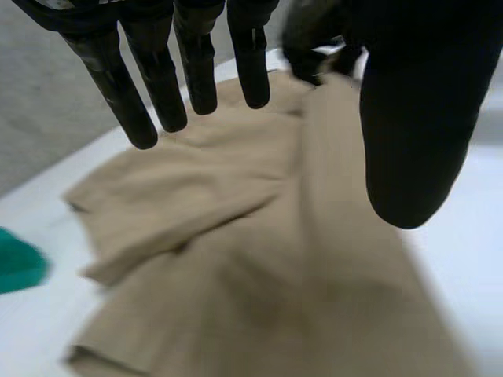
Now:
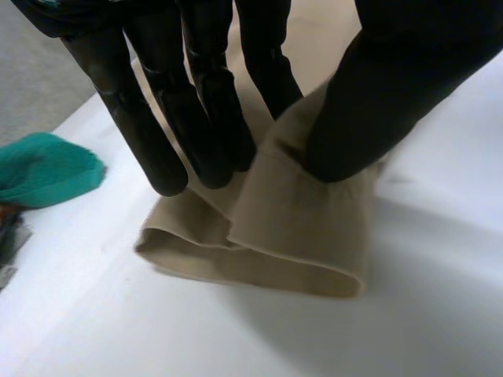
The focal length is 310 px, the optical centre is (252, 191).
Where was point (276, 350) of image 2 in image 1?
out of view
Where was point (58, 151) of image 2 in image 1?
[8, 247]
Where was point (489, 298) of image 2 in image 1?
out of view
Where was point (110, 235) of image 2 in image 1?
[47, 339]
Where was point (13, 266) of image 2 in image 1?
out of view
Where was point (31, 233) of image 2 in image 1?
out of view
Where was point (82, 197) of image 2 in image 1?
[24, 293]
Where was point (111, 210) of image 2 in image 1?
[51, 312]
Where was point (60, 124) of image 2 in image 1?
[8, 194]
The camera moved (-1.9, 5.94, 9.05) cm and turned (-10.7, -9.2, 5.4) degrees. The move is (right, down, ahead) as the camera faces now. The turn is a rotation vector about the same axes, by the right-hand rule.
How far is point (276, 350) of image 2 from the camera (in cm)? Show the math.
In image 1: out of view, so can't triangulate
Estimated depth ≈ 12.8 cm
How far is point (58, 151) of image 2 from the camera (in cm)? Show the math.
In image 1: (8, 247)
Lens distortion: small
Without the rotation = (8, 247) rotated by (10.7, 9.2, -5.4) degrees = (87, 204)
Disparity in y = 204 − 151 = 53 px
Pixels from centre = 204 − 191 = 13 px
Depth = (focal length × move down − pixels from centre × move ahead) / disparity = (310 × 5.94 − 13 × 9.05) / 53 = (1841.4 − 117.65) / 53 = 1723.75 / 53 = 32.5 cm
